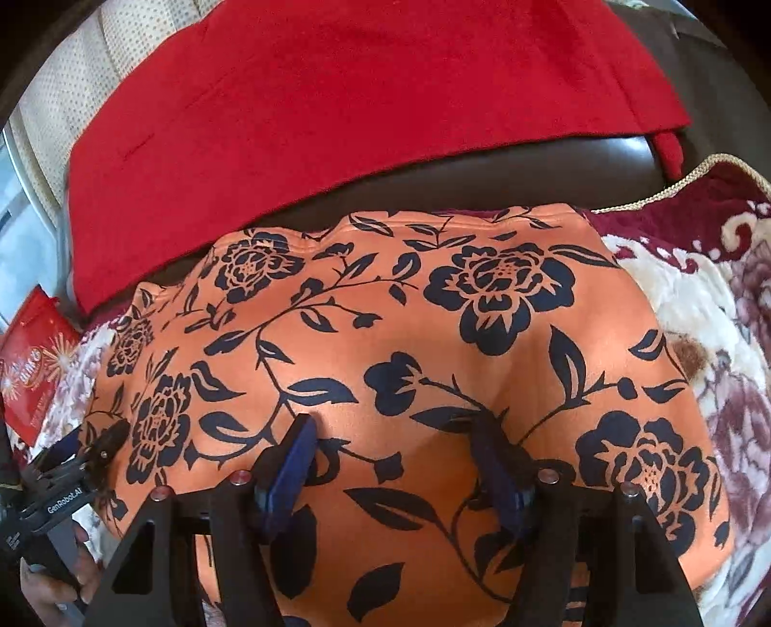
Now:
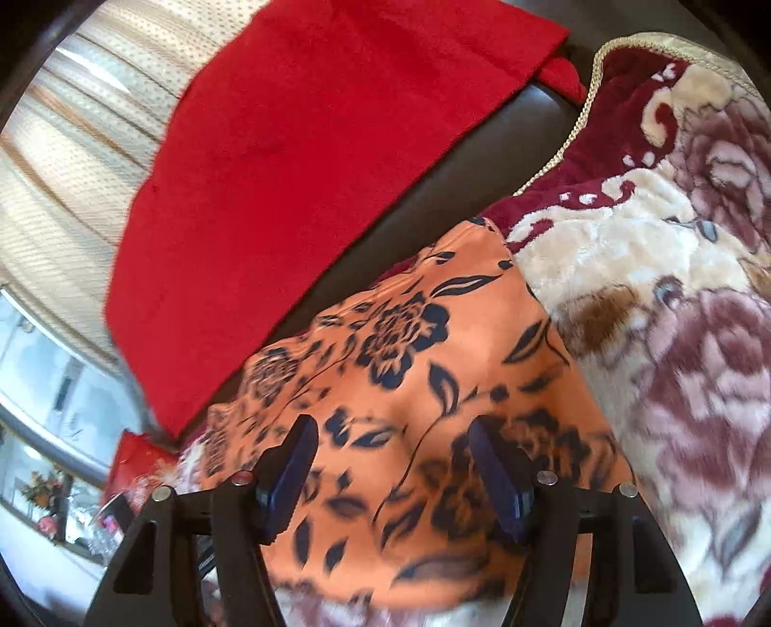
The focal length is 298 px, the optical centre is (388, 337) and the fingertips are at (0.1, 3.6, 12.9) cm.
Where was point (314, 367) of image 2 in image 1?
[338, 273]
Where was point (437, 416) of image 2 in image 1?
[559, 402]
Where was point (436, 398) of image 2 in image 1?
[557, 376]
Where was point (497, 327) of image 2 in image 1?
[623, 315]
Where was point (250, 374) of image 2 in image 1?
[218, 254]
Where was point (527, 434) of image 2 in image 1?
[657, 447]
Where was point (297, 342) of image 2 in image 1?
[303, 238]
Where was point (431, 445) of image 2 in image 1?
[549, 438]
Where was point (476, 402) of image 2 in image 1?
[604, 393]
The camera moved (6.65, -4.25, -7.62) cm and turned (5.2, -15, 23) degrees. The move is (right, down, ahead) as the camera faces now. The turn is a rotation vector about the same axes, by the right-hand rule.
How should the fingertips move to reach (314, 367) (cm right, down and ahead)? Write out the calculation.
Same point in image 1: (338, 273)
Lens distortion: small
Corrected for the turn = (338, 273) rotated by (-5.2, 15, -23) degrees = (400, 310)
Disparity in x = 400 − 314 = 86 px
Pixels from centre = 400 − 388 = 12 px
Depth = (focal length × move right − pixels from centre × move ahead) ÷ disparity = (298 × 6.65 − 12 × (-7.62)) ÷ 86 = (1981.7 − (-91.44)) ÷ 86 = 2073.14 ÷ 86 = 24.1 cm
Right of the camera = (x − centre x) × depth ÷ focal length = (314 − 388) × 24.1 ÷ 298 = -6.0 cm
Down from the camera = (y − centre y) × depth ÷ focal length = (367 − 337) × 24.1 ÷ 298 = 2.4 cm
From the fingertips = (right, down, depth) − fingertips = (-6.0, 2.4, 24.1) − (0.1, 3.6, 12.9) = (-6.1, -1.2, 11.2) cm
If I closed now, would that point be between the fingertips? no
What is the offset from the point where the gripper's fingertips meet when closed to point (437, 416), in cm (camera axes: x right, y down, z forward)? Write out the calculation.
Same point in image 1: (559, 402)
Lens distortion: too large to triangulate
Estimated depth ≈ 14.7 cm
Right of the camera = (x − centre x) × depth ÷ focal length = (437 − 388) × 14.7 ÷ 298 = 2.4 cm
Down from the camera = (y − centre y) × depth ÷ focal length = (416 − 337) × 14.7 ÷ 298 = 3.9 cm
From the fingertips = (right, down, depth) − fingertips = (2.4, 3.9, 14.7) − (0.1, 3.6, 12.9) = (2.3, 0.3, 1.8) cm
If I closed now, would that point be between the fingertips? no
